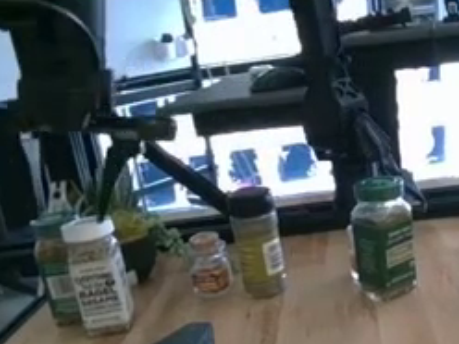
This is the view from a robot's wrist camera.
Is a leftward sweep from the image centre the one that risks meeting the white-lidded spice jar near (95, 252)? Yes
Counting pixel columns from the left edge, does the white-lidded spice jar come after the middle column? No
